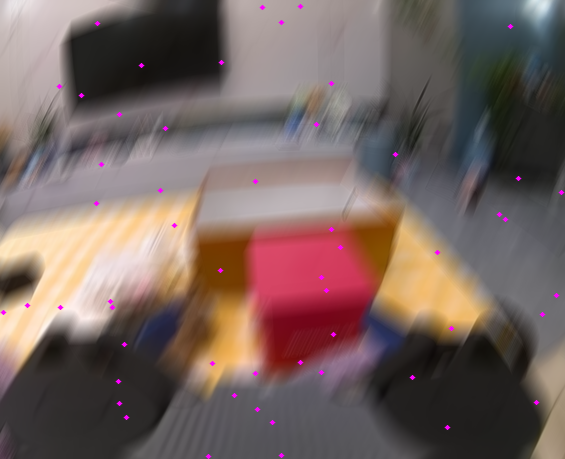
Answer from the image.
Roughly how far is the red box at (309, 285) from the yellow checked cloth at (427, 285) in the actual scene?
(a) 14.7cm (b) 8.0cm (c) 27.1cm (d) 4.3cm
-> (c) 27.1cm
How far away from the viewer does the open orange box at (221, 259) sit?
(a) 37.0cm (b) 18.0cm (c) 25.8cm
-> (a) 37.0cm
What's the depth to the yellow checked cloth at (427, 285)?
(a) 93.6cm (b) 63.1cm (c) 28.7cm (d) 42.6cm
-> (d) 42.6cm
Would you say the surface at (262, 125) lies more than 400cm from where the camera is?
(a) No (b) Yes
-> (a) No
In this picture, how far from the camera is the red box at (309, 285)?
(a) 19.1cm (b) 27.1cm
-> (b) 27.1cm
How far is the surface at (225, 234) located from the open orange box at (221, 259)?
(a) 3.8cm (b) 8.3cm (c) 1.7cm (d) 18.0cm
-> (a) 3.8cm
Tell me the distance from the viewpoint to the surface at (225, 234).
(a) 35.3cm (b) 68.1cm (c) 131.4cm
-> (a) 35.3cm
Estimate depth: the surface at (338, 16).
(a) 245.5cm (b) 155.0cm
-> (b) 155.0cm
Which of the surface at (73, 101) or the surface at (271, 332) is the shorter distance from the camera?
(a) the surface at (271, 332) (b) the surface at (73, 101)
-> (a) the surface at (271, 332)
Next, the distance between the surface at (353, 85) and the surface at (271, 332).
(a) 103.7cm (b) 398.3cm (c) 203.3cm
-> (c) 203.3cm
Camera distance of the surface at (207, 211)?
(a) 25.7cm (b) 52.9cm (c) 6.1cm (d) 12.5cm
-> (b) 52.9cm
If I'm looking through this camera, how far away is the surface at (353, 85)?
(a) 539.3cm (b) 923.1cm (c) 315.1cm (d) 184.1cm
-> (d) 184.1cm
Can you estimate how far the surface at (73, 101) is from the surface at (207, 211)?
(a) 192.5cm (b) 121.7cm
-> (a) 192.5cm
